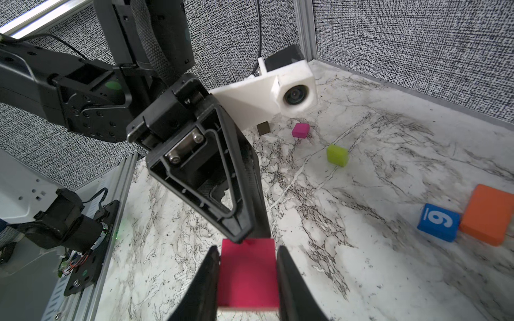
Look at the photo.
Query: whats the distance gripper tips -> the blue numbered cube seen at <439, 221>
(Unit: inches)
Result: About 9.9 in.
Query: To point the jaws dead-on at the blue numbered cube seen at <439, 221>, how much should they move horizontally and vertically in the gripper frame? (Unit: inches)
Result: Right by 8.8 in; down by 2.8 in.
